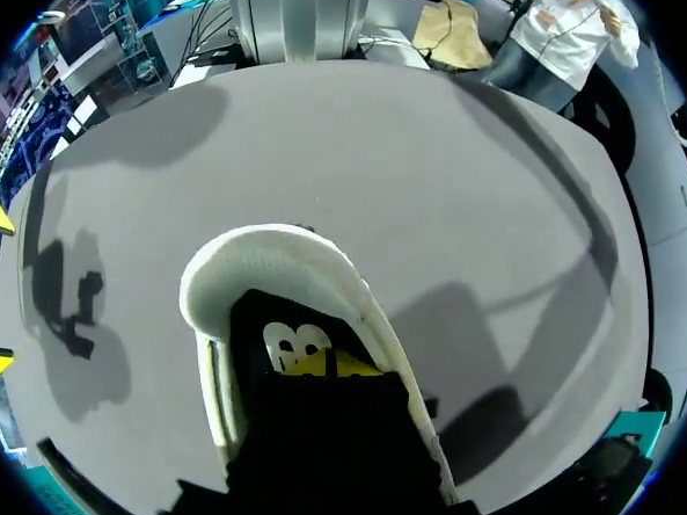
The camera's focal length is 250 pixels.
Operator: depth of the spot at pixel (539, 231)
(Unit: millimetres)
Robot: The camera is 201mm from the spot at pixel (539, 231).
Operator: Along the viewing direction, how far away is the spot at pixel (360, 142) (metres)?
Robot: Approximately 0.202m.
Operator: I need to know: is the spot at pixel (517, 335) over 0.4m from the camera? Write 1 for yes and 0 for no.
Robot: 0
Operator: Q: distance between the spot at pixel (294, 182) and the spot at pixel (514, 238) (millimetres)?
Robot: Somewhere around 207mm.
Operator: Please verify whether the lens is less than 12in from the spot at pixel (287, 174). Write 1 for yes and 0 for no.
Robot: 1
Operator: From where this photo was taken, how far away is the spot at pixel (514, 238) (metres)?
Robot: I'd estimate 0.194m.
